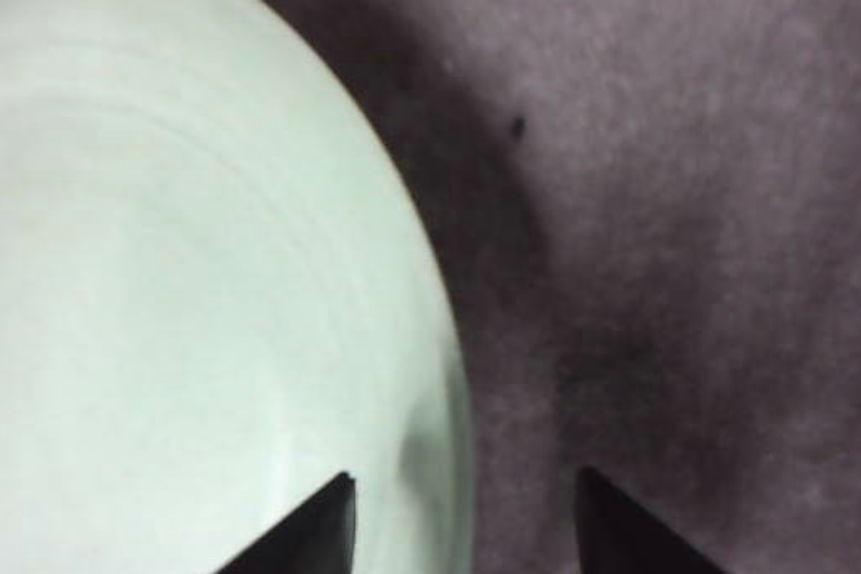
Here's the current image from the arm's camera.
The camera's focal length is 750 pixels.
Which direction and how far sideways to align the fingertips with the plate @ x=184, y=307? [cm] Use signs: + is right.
-5.6
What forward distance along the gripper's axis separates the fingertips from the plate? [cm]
3.7
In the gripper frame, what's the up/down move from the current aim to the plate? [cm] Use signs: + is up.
+1.9
